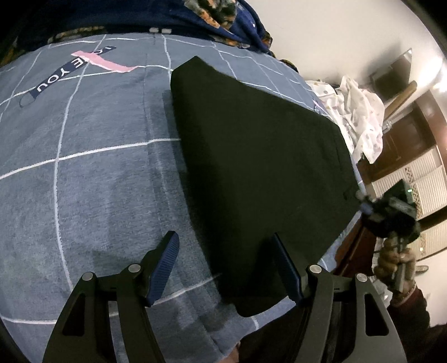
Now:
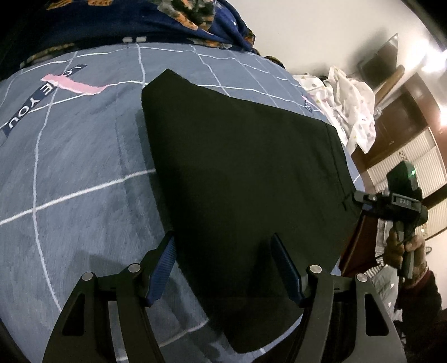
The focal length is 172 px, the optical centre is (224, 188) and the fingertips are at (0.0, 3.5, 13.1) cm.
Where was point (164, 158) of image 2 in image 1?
[187, 130]
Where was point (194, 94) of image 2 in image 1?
[217, 80]
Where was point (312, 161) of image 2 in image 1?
[317, 154]
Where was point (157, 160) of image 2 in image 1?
[180, 131]
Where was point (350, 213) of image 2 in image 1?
[350, 204]
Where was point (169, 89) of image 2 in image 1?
[196, 73]
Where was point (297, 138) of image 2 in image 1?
[304, 132]
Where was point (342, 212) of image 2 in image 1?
[343, 202]
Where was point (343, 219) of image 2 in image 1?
[343, 209]
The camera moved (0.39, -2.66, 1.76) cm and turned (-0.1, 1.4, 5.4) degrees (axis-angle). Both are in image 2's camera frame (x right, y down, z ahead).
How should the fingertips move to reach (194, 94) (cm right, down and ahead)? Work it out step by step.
In image 1: (217, 80)
Lens distortion: too large to triangulate
Depth: about 14.1 cm
Right of the camera: about -2.8 cm
Down from the camera: about -8.7 cm
Offset = (right, down, depth) - fingertips = (-2.8, -8.7, 14.1) - (0.0, 3.5, 13.1) = (-2.8, -12.2, 1.0) cm
Would closing now pinch that exact spot? no
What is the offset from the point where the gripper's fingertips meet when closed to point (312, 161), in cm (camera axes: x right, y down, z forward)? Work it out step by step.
In image 1: (317, 154)
Lens distortion: too large to triangulate
Depth: about 20.5 cm
Right of the camera: about 11.8 cm
Down from the camera: about -3.6 cm
Offset = (right, down, depth) - fingertips = (11.8, -3.6, 20.5) - (0.0, 3.5, 13.1) = (11.8, -7.1, 7.4) cm
Would closing now pinch that exact spot? no
